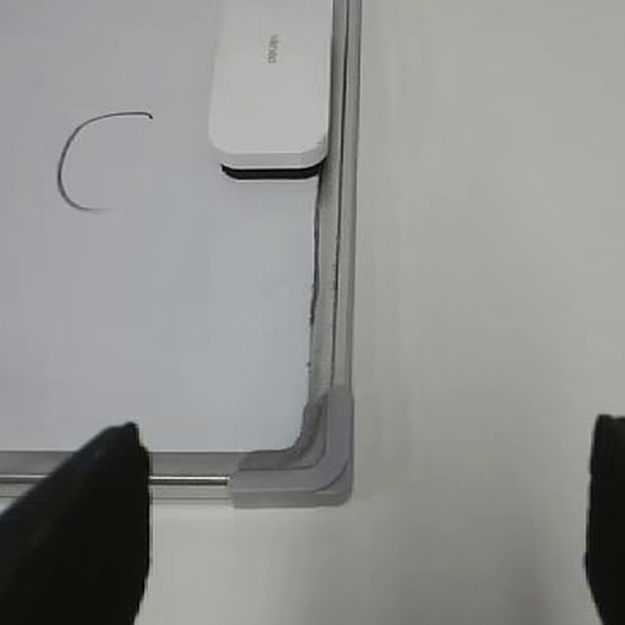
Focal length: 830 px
1. how far forward must the claw go to be level with the grey corner cap
Measure in cm.
16.9 cm
2. Must the end effector translate rightward to align with the grey corner cap?
No
